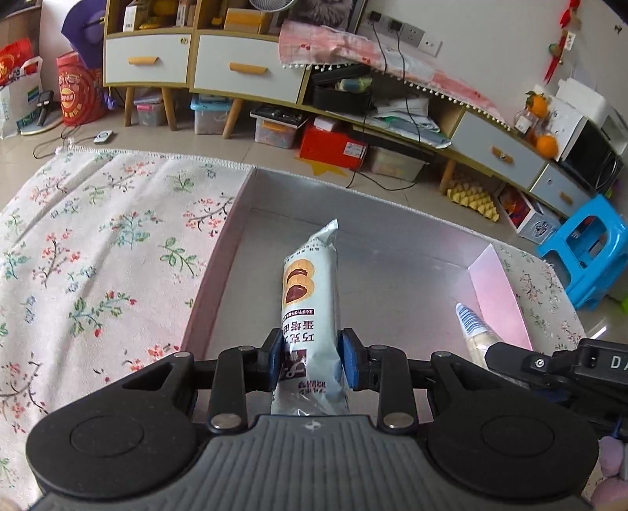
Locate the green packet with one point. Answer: This image doesn't seem to have a green packet in it.
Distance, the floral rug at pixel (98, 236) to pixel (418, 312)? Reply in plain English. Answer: It's about 27.6 centimeters.
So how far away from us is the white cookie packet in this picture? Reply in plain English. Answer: Roughly 14.4 centimeters from the viewpoint.
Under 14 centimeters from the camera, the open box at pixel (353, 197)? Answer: no
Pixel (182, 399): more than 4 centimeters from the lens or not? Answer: yes
